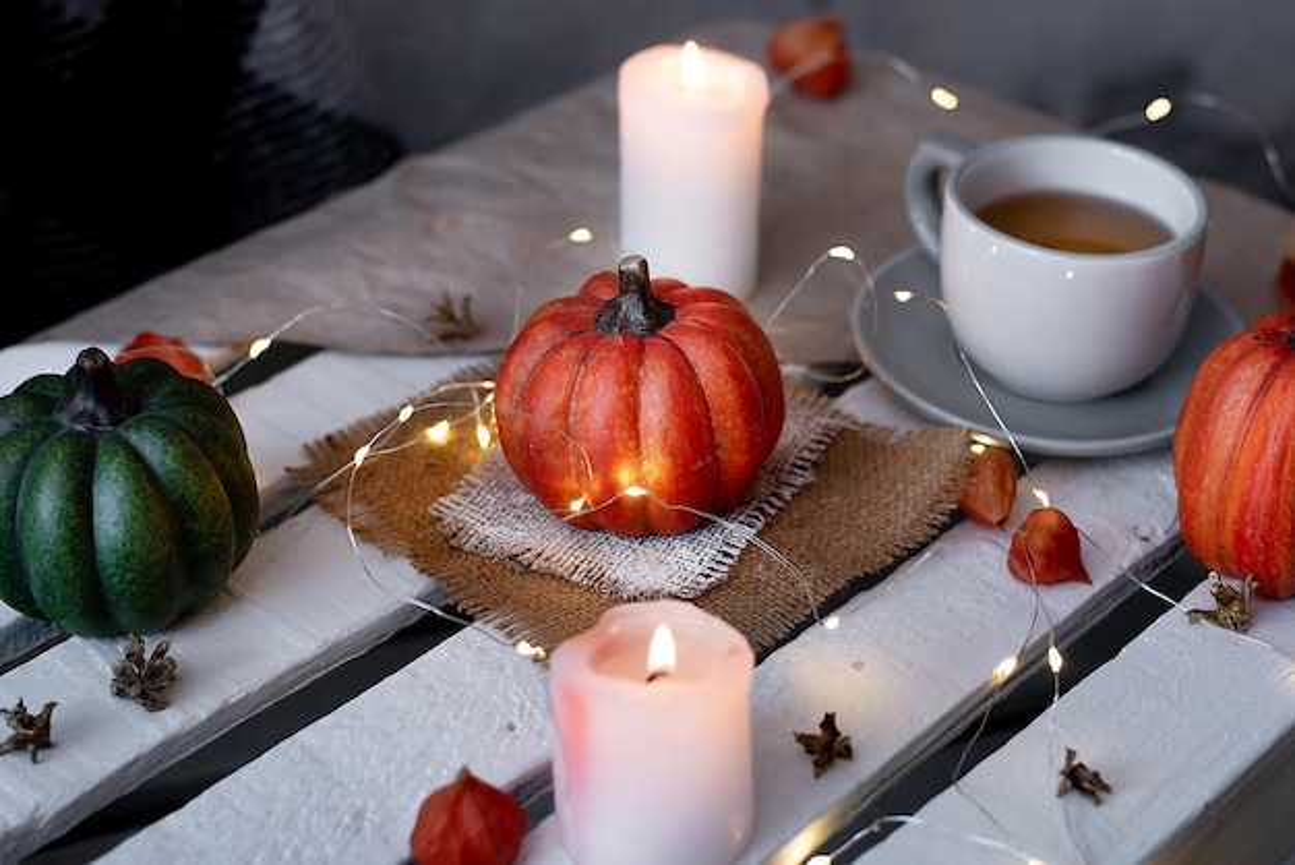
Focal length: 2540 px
(1) In the real world, how wide is the white pillar candle at (691, 164)?
Solution: 55 mm
(2) How far should the jaws open to grab the white ceramic cup?
Solution: 97 mm
(3) Determine whether the orange pumpkin at (640, 402) is wider than 200 mm.
Solution: no
(4) How wide is the dried physalis lantern at (1047, 549), so I know how far to open the claw?
Solution: 28 mm
(5) Find the real distance, not the image one, between the white ceramic cup at (1056, 286) and the gray saucer at (1031, 423).
Solution: 57 mm
